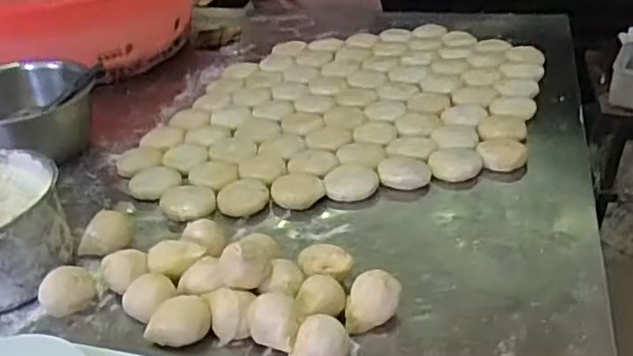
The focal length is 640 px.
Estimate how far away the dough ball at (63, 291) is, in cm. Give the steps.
Opposite edges: (37, 291), (97, 291)
Real span ≈ 5.4 cm
Span in pixels = 97 - 37 = 60 px
Depth = focal length * real span / span in pixels = 640 * 5.4 / 60 = 57.6 cm
